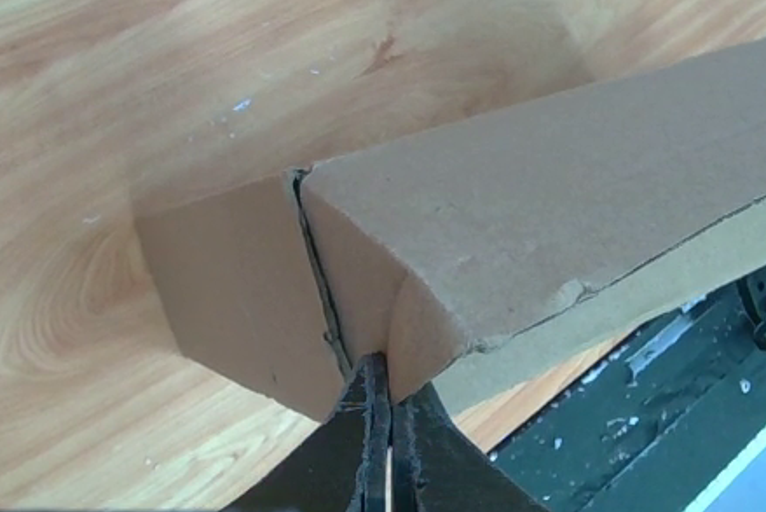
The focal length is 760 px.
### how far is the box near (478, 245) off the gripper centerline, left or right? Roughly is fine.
right 16 millimeters

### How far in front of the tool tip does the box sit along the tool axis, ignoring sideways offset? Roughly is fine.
around 10 millimeters

